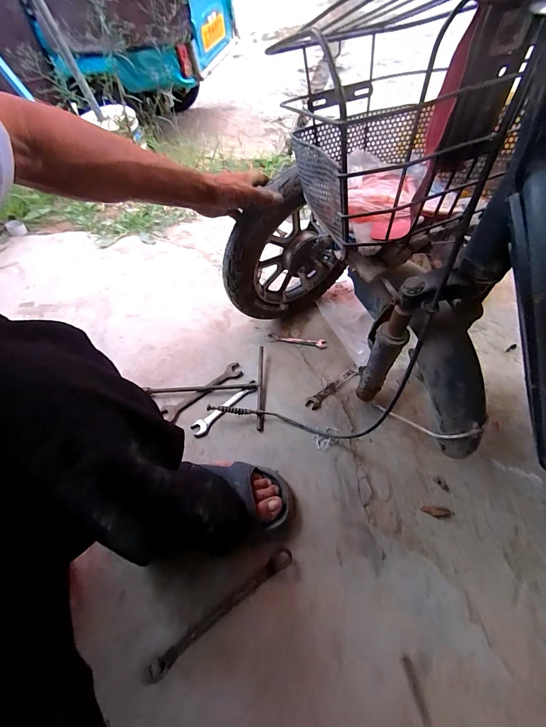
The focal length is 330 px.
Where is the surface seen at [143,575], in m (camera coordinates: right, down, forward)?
(-0.186, 0.304, 0.500)

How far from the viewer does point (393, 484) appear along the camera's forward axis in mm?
550

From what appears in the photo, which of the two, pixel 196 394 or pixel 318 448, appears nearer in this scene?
pixel 318 448

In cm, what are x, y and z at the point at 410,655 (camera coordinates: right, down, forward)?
(17.7, 37.0, 43.5)

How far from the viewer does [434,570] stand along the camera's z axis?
1.569ft

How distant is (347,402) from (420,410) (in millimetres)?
138

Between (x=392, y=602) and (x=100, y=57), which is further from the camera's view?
(x=100, y=57)

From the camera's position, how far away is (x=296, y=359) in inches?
29.12

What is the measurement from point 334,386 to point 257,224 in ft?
1.139

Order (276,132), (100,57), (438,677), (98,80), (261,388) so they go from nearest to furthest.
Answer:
(438,677) → (261,388) → (98,80) → (100,57) → (276,132)

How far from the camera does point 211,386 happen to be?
69.7 centimetres

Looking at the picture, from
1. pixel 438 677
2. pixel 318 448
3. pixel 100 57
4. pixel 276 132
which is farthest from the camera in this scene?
pixel 276 132

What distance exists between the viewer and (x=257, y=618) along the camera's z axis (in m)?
0.470

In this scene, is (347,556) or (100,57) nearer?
(347,556)

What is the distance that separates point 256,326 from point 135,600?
0.563 meters

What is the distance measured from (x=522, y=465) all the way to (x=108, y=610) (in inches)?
26.11

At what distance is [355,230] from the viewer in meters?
0.417

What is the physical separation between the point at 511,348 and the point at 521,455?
0.818 ft

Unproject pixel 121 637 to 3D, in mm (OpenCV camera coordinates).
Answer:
(-200, 361, 464)

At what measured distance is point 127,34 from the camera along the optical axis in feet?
4.005

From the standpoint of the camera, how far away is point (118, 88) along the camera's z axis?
4.256 ft

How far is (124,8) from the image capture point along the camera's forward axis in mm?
1147

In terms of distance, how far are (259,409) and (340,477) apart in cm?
19.7
